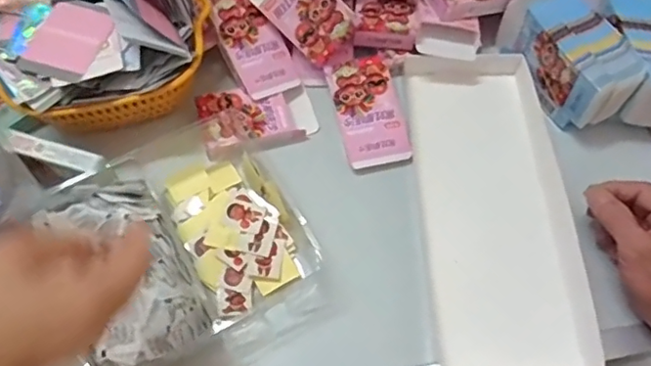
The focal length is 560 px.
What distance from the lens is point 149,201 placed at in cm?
50.5

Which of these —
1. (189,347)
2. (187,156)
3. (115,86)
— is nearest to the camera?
(189,347)

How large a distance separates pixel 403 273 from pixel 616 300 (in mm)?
198

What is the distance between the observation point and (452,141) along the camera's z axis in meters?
0.606

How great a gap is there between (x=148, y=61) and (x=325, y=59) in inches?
7.23

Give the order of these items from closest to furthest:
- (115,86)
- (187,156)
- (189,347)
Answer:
(189,347), (115,86), (187,156)

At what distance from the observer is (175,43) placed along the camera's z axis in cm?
51.4

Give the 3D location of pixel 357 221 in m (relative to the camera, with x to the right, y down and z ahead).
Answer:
(0.031, 0.038, 0.548)

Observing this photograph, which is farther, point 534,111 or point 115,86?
point 534,111

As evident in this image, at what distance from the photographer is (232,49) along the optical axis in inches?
22.93

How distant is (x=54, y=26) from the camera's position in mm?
512

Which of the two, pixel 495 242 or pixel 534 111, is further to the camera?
pixel 534 111

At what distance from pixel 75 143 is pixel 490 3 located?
456 mm

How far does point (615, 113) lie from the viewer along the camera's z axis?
588 millimetres

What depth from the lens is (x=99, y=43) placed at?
505mm

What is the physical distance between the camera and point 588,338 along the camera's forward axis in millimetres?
480

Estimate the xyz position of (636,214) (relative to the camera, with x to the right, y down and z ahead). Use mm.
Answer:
(278, 29, 513)

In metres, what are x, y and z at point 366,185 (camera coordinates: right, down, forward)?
(0.040, 0.003, 0.562)

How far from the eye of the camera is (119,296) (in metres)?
0.290

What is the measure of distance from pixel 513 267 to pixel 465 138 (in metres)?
0.154

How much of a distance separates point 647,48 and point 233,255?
447mm

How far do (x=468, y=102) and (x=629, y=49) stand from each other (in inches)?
6.27

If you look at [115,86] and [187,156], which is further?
[187,156]
